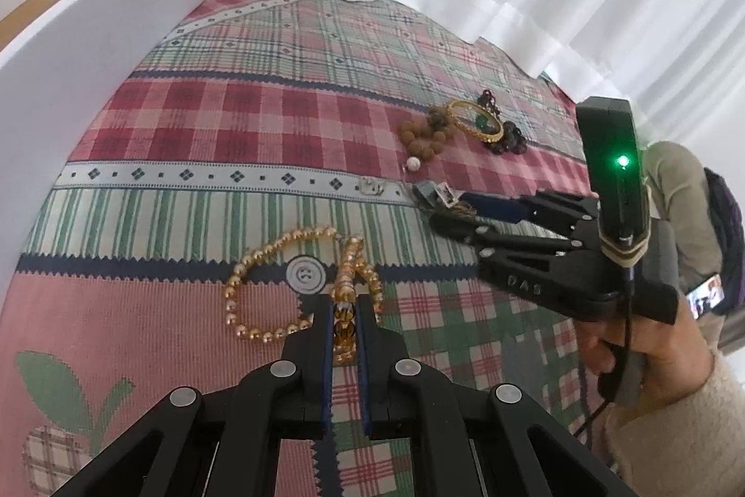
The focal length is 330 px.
Input: If I poke the patchwork plaid cloth near x=249, y=120 on its right side, will it slide toward the centre of the photo?
a: no b: yes
Output: a: no
Input: If I pad the canvas so the patchwork plaid cloth near x=249, y=120 ends up centred, which side needs the extra padding, left or right?
a: right b: left
Output: b: left
